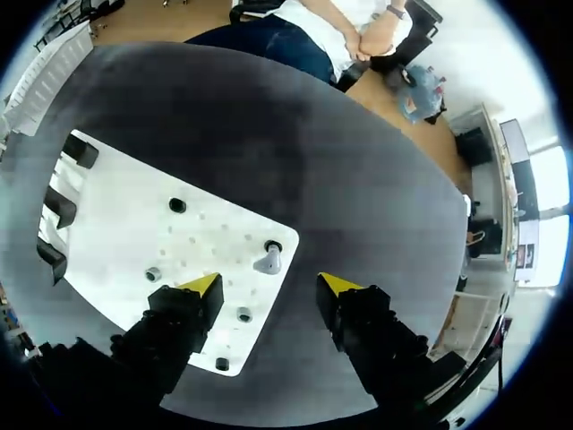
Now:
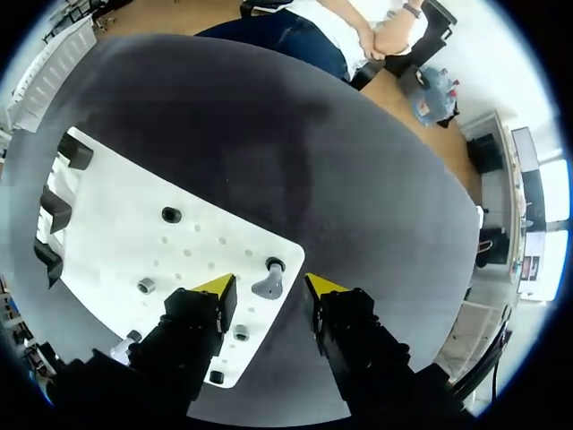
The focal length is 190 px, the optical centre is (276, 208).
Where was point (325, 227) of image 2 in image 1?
[317, 214]
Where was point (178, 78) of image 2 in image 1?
[178, 82]
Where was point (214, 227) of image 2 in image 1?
[217, 216]
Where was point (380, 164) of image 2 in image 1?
[364, 157]
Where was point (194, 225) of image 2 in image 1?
[199, 214]
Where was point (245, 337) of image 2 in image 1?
[249, 318]
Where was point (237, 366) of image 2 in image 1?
[241, 352]
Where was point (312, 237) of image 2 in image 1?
[306, 224]
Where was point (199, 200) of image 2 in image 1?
[202, 191]
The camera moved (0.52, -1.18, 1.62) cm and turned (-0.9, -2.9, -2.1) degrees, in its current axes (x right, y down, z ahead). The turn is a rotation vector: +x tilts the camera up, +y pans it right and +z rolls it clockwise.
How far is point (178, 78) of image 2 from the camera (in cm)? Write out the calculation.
In image 1: (178, 82)
Lens distortion: too large to triangulate
Estimated depth ≈ 14.0 cm
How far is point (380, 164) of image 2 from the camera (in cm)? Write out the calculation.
In image 1: (364, 157)
Lens distortion: too large to triangulate
Estimated depth ≈ 16.6 cm
